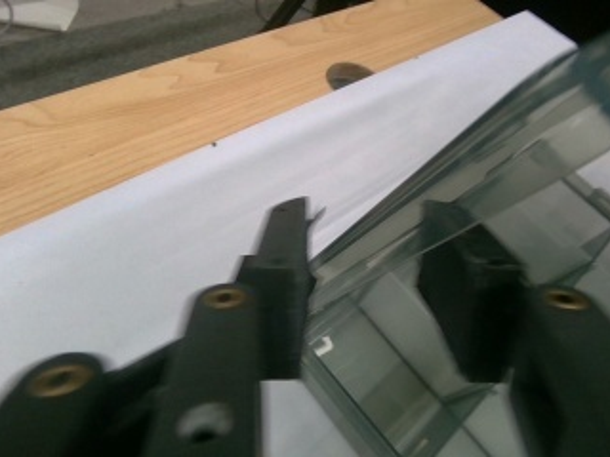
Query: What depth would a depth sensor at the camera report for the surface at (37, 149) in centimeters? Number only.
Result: 25.3
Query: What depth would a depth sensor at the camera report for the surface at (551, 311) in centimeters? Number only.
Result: 6.6
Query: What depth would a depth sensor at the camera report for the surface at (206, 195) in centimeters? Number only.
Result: 23.3
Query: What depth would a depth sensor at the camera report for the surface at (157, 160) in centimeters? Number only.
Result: 26.6
